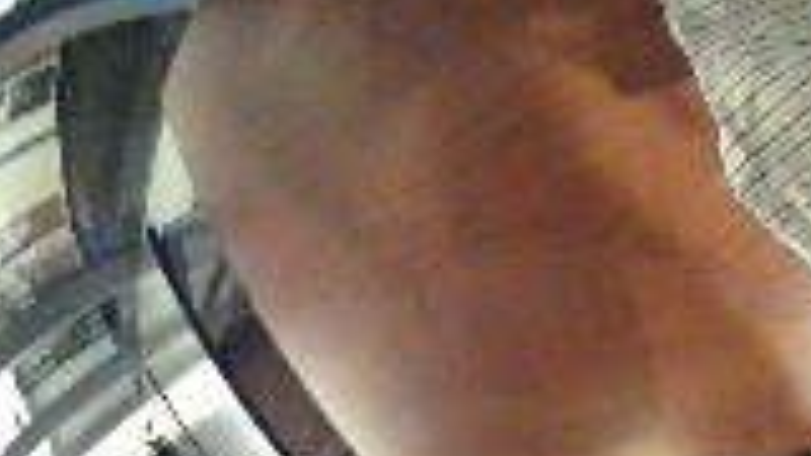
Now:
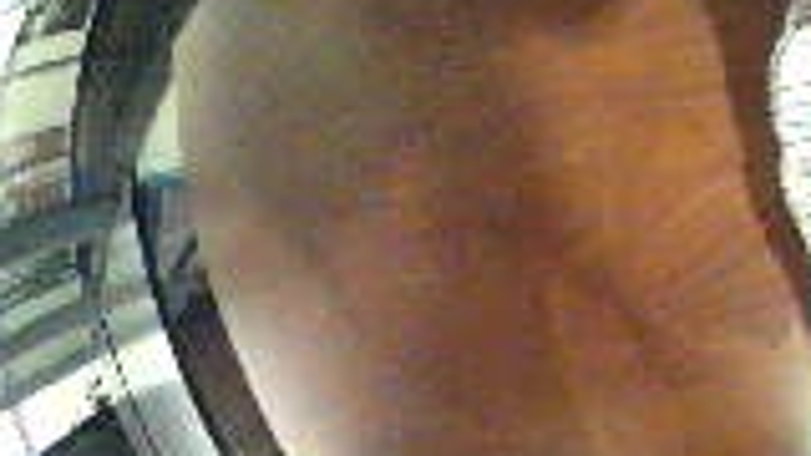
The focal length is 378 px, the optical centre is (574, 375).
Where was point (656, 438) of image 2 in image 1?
[709, 387]
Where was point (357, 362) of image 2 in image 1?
[417, 358]
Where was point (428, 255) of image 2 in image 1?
[470, 249]
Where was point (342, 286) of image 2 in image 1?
[391, 290]
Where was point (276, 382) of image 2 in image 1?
[337, 385]
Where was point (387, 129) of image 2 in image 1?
[407, 137]
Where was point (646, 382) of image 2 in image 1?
[693, 337]
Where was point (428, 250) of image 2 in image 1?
[469, 245]
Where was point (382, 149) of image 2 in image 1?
[406, 157]
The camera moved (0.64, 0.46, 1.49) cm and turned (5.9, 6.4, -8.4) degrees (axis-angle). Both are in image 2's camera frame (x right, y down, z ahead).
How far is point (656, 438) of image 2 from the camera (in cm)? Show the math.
In image 1: (709, 387)
Lens distortion: small
Without the rotation = (709, 387) rotated by (-5.9, -6.4, 8.4) degrees = (658, 441)
Parallax in y = 441 − 438 = 3 px, too small to triangulate
Estimated depth ≈ 20.7 cm
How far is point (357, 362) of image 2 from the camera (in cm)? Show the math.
In image 1: (417, 358)
Lens distortion: too large to triangulate
Estimated depth ≈ 25.8 cm
